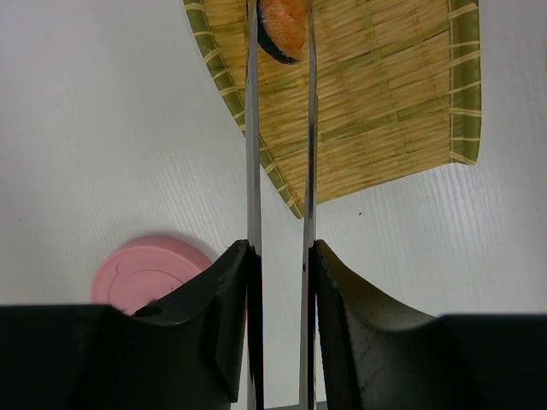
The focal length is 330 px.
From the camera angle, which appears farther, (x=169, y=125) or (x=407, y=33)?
(x=169, y=125)

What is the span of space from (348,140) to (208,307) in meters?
0.182

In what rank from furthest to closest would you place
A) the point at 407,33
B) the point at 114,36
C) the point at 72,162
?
the point at 72,162 > the point at 114,36 > the point at 407,33

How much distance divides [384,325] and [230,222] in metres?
0.247

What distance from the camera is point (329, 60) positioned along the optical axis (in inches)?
9.09

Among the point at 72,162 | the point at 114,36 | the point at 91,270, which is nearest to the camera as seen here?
the point at 114,36

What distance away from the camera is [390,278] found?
0.274 meters

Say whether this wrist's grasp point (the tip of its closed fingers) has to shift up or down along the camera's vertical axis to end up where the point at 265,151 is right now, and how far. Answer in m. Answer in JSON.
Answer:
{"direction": "up", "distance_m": 0.056}

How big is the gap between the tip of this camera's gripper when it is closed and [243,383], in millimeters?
72

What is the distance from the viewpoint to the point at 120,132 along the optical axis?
0.893ft

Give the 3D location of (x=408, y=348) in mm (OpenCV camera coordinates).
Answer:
(13, 14, 32)

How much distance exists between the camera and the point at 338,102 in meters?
0.232

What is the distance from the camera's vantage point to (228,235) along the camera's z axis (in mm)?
282

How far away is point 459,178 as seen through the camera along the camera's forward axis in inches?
9.74

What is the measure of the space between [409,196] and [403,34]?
0.114 m

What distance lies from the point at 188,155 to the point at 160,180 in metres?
0.033

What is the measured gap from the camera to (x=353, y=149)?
0.231m

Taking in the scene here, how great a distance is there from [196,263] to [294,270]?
8.2 cm

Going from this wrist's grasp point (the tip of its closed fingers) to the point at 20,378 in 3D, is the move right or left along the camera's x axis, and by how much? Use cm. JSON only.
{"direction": "left", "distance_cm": 2.5}

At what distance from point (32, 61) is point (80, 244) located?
15.8 centimetres

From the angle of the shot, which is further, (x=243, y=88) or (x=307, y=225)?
(x=307, y=225)

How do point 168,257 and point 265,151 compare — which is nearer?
point 265,151

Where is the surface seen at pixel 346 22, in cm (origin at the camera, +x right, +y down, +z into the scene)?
(4.7, -12.4, 22.5)

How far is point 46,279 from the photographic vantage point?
31.7cm

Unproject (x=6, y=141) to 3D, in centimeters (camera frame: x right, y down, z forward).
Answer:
(-23.7, -5.6, 28.8)

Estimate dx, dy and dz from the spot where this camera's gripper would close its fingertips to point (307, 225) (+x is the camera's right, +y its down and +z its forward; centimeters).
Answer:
(2.2, -0.3, 11.5)

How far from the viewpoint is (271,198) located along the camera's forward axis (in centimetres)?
27.0
